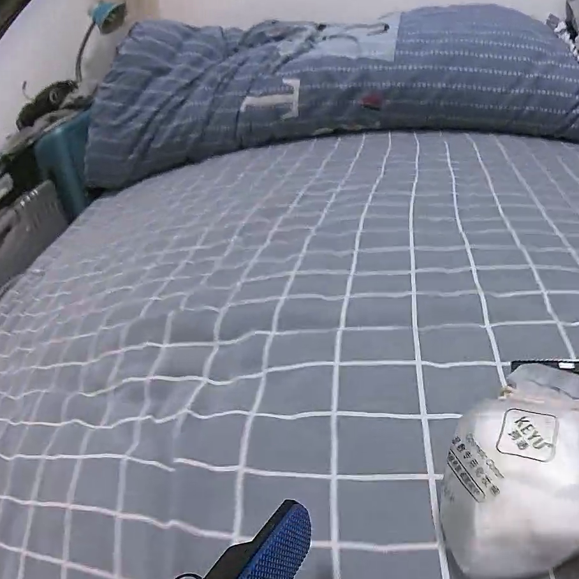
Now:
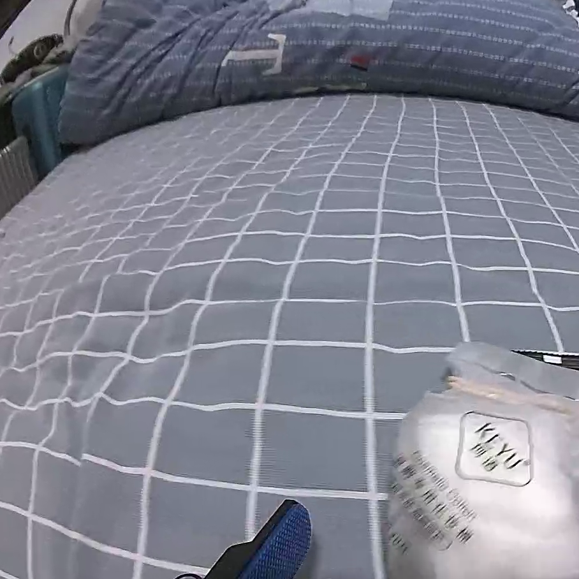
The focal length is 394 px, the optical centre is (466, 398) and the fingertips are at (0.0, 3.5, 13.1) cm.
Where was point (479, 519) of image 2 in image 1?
[514, 484]
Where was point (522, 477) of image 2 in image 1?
[546, 455]
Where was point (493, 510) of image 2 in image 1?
[522, 478]
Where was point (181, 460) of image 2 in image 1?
[269, 458]
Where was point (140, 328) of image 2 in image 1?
[213, 356]
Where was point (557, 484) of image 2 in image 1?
[571, 458]
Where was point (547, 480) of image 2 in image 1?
[567, 458]
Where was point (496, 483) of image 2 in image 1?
[525, 458]
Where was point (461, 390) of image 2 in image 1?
[513, 398]
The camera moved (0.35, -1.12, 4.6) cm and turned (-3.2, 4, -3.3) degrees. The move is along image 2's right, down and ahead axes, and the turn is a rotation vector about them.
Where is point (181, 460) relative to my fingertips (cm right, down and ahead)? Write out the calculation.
Same point in image 1: (269, 458)
Lens distortion: too large to triangulate
Depth by eye ≈ 13.1 cm
Right of the camera ≈ -11.9 cm
Down from the camera ≈ 2.6 cm
From the fingertips = (right, down, depth) − fingertips = (-11.9, 2.6, 13.1) − (0.0, 3.5, 13.1) = (-11.9, -0.9, 0.0) cm
Is that point where the fingertips would close? no
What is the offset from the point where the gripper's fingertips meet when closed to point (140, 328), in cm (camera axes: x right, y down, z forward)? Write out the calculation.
Same point in image 1: (213, 356)
Lens distortion: too large to triangulate
Depth by eye ≈ 16.7 cm
Right of the camera ≈ -18.9 cm
Down from the camera ≈ -4.0 cm
From the fingertips = (right, down, depth) − fingertips = (-18.9, -4.0, 16.7) − (0.0, 3.5, 13.1) = (-18.9, -7.5, 3.6) cm
Is that point where the fingertips would close? no
